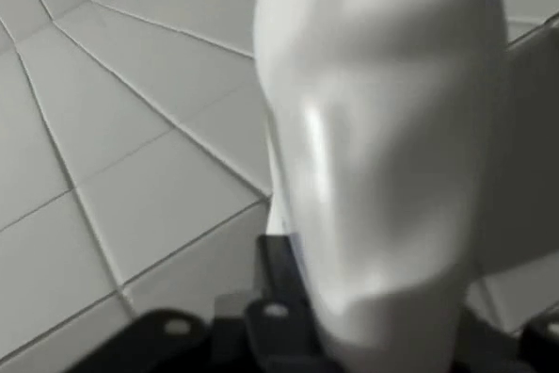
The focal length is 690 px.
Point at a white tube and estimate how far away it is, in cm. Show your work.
Pixel: (376, 16)
Edges: (276, 155), (487, 155)
Apparent size = 487 - 276 = 211 px
Actual size ≈ 3.7 cm
Distance = focal length × actual size / apparent size = 690 × 3.7 / 211 = 12.1 cm
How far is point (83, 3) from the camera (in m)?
1.080
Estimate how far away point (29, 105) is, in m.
0.642
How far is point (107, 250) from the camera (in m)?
0.316
